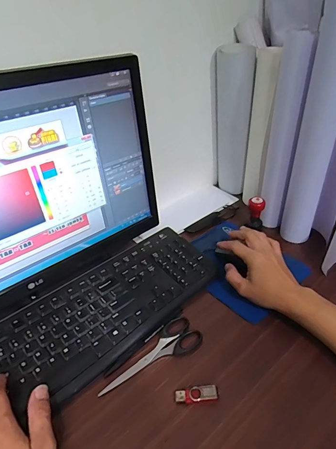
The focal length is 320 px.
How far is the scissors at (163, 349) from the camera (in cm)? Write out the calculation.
Edge pixels: (98, 393), (202, 341)
True size parallel to the image plane ≈ 16.2 cm
Apparent size = √((202 - 98)² + (393 - 341)²) = 116 px
Depth = focal length × true size / apparent size = 320 × 16.2 / 116 = 44.7 cm
